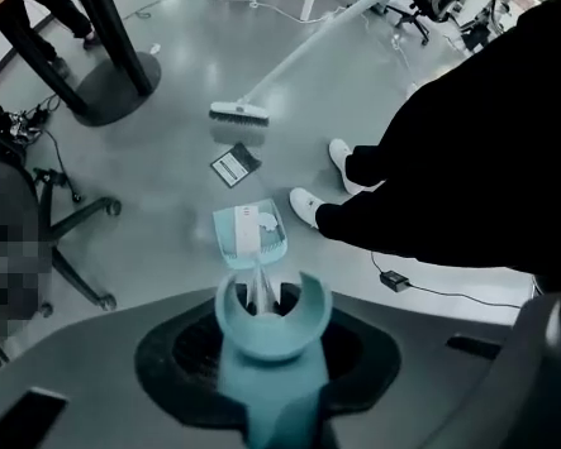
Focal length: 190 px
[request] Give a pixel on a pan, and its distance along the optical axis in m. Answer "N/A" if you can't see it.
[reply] (x=247, y=230), 0.732 m
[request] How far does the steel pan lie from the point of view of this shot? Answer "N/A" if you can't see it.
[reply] N/A
